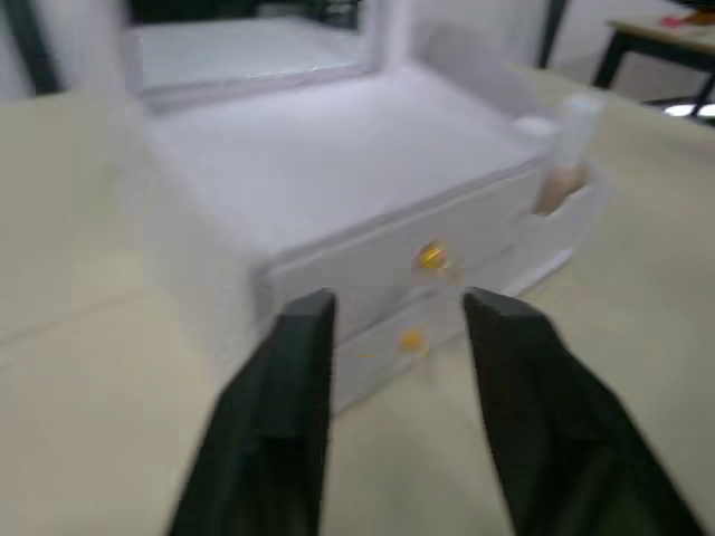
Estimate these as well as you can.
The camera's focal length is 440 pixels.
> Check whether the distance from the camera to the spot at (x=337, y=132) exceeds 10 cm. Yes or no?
Yes.
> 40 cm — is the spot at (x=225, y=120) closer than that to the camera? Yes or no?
Yes.
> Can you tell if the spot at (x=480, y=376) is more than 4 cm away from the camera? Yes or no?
Yes.
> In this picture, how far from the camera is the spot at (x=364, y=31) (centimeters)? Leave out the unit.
27.1
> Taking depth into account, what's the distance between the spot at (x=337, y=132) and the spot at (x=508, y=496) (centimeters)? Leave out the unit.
17.1
